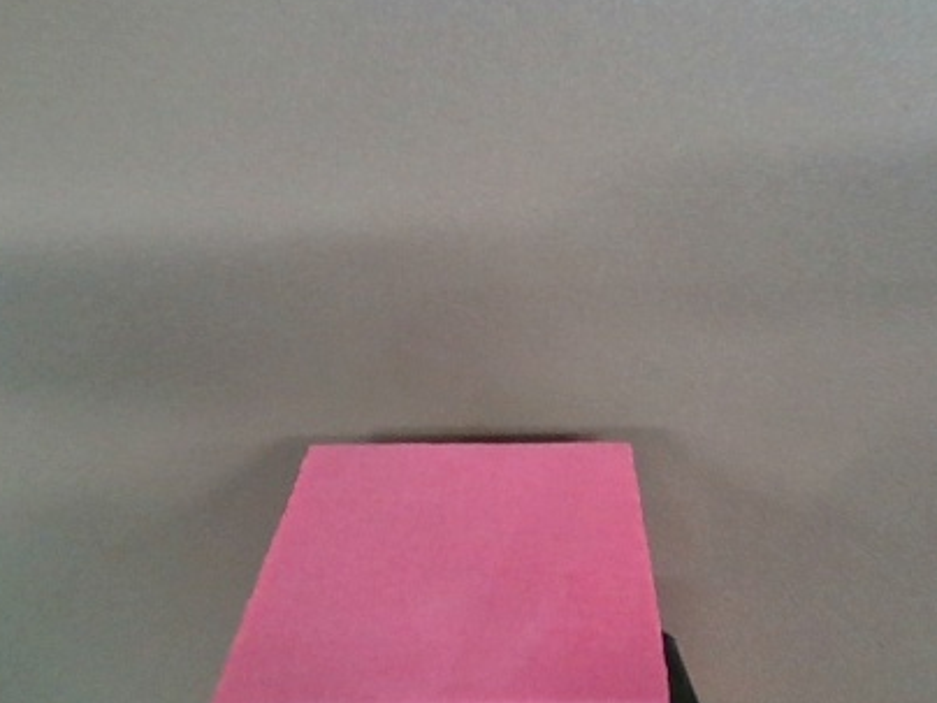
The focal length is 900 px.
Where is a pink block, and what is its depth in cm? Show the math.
Pixel: (441, 697)
Edge pixels: (226, 669), (662, 669)
Apparent size = 662 - 226 = 436 px
True size ≈ 5.7 cm
Depth = focal length * true size / apparent size = 900 * 5.7 / 436 = 11.8 cm
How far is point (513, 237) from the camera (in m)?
0.171
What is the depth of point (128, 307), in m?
0.179
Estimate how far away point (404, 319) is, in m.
0.178
